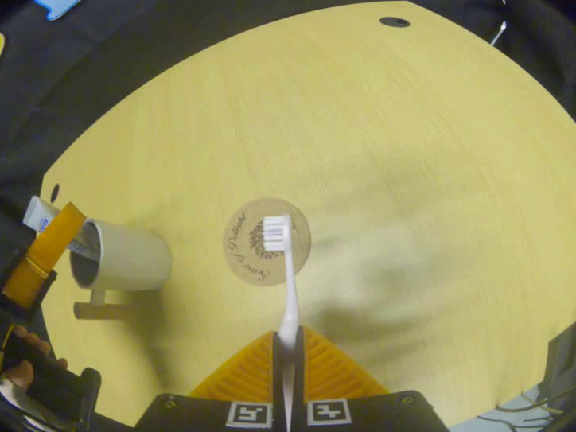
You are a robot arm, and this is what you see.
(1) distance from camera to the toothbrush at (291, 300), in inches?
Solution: about 5.8 inches
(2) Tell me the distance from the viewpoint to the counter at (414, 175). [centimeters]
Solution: about 24.9 centimeters
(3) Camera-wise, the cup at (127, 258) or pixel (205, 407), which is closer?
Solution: pixel (205, 407)
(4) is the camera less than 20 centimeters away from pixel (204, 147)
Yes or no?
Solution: no
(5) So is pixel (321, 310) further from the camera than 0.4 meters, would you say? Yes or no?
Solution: no
